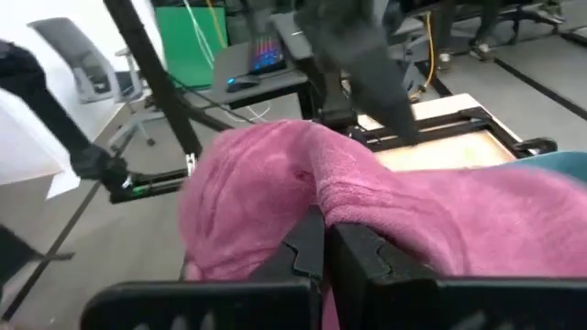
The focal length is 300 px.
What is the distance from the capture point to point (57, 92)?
8.299 ft

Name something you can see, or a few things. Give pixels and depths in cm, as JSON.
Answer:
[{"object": "pink hat", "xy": [339, 198], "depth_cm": 9.4}]

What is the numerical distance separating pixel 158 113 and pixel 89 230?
57.02 inches

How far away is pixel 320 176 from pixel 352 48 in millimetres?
110

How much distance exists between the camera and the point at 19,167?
2719 mm

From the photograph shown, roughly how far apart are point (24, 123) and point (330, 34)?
327.5 cm

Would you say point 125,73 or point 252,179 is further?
point 125,73

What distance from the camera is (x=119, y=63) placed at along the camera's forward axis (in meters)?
2.57

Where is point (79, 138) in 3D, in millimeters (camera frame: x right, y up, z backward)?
(-512, 62, -684)

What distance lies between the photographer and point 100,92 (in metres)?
2.56

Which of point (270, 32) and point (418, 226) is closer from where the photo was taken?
point (418, 226)

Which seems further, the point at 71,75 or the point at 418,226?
the point at 71,75

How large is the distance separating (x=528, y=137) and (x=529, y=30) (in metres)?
1.77

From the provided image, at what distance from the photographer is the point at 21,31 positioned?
225.4cm

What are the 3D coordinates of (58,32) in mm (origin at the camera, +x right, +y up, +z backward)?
(-1918, 1058, -2333)

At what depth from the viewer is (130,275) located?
1698 millimetres

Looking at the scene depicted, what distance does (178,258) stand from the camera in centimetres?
173.3

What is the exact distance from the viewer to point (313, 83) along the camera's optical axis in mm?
1087
